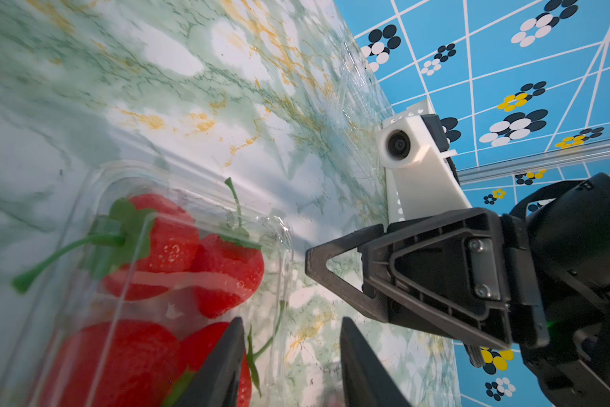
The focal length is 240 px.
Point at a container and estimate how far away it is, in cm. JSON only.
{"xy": [90, 367], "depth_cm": 8.8}
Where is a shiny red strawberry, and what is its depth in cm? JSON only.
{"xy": [199, 343], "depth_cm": 11.7}
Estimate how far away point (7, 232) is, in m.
0.087
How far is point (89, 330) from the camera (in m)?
0.096
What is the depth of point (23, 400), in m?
0.084
